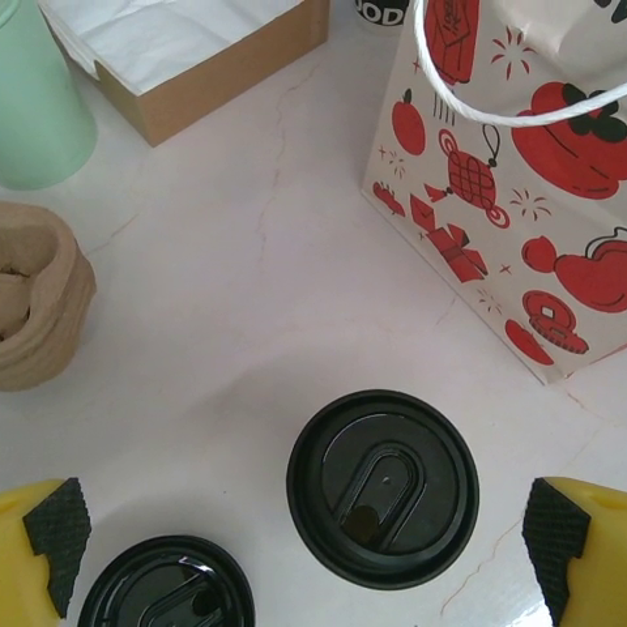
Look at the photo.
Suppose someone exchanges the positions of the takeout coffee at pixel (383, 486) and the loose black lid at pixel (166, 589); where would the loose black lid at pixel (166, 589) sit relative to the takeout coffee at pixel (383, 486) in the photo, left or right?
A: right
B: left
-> A
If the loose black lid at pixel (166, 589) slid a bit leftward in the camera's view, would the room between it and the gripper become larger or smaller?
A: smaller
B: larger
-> B
